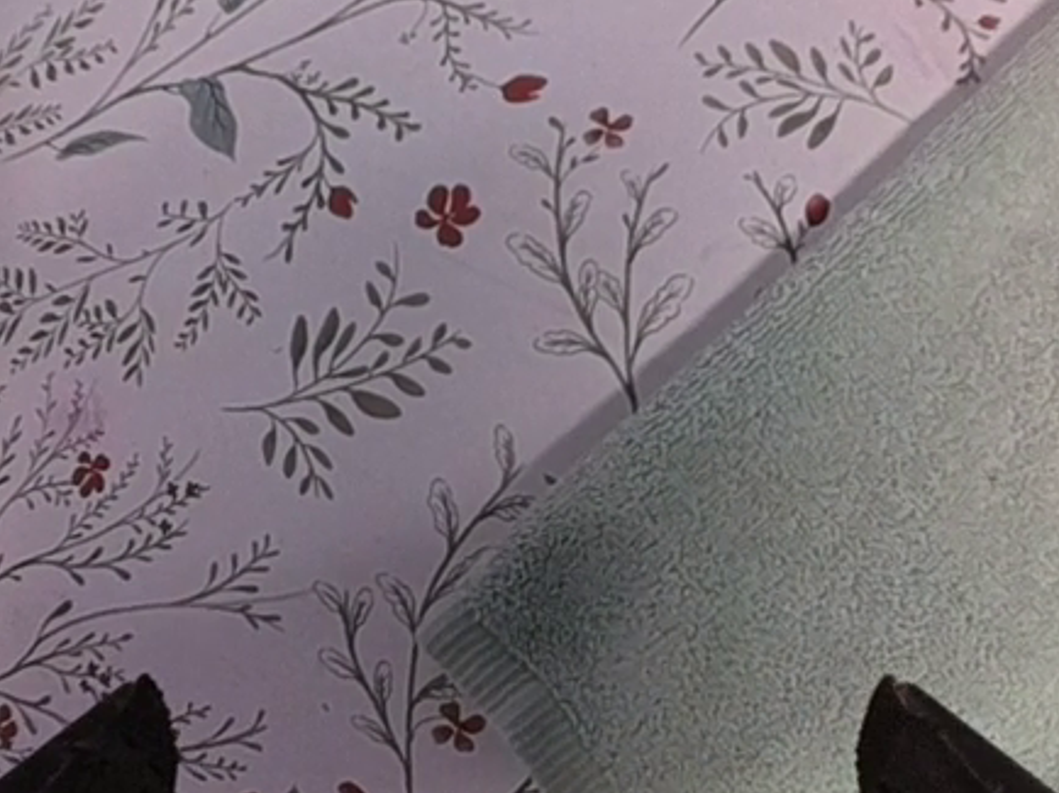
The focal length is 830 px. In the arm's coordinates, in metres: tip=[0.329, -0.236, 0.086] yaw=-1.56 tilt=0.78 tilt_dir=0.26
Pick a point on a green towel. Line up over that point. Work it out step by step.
Green towel: at (987, 464)
Where the gripper would land: (607, 667)
Gap right in the picture ~ 0.085 m
Gap up in the picture ~ 0.039 m
Picture right, in the arm's axes = (cos(yaw), sin(yaw)) = (cos(-1.56), sin(-1.56)) = (0.011, -1.000)
Picture up, in the arm's axes = (-sin(yaw), cos(yaw)) = (1.000, 0.011)
Move = gap right * picture right + gap up * picture up = 0.085 * (0.011, -1.000) + 0.039 * (1.000, 0.011) = (0.040, -0.085) m
New position = tip + move = (0.329, -0.236) + (0.040, -0.085) = (0.369, -0.321) m
Length of the move = sqrt(0.040**2 + (-0.085)**2) = 0.094 m
Lined up before the move (within 0.02 m)? 0.094 >= 0.02, so no
